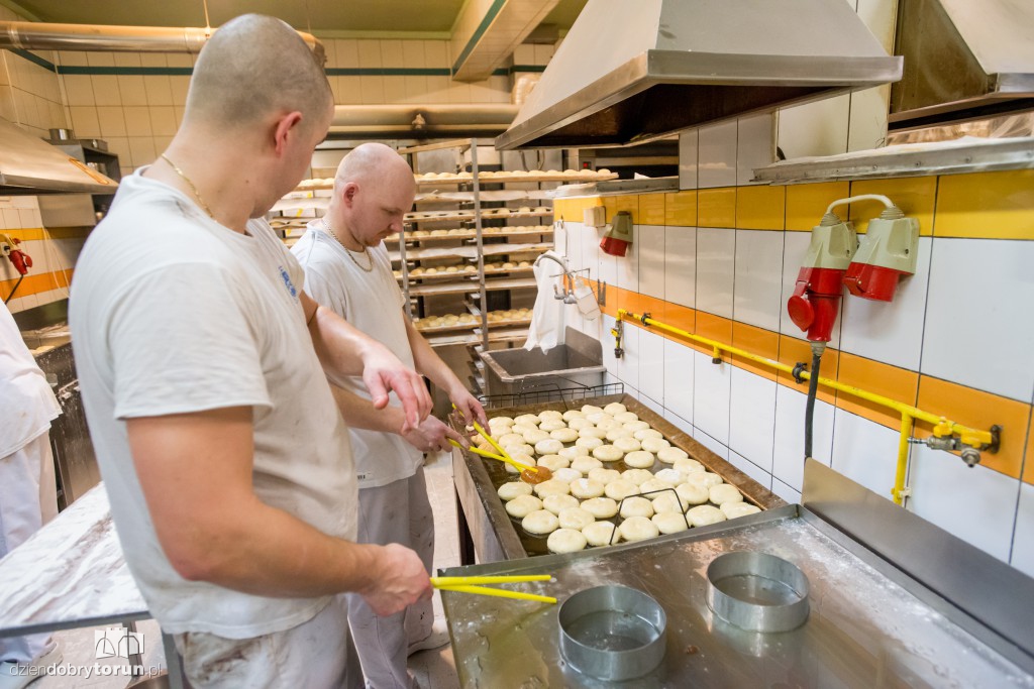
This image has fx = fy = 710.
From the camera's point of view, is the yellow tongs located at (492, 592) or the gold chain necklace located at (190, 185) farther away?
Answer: yellow tongs
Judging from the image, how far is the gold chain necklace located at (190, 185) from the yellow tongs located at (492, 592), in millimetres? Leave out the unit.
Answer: 756
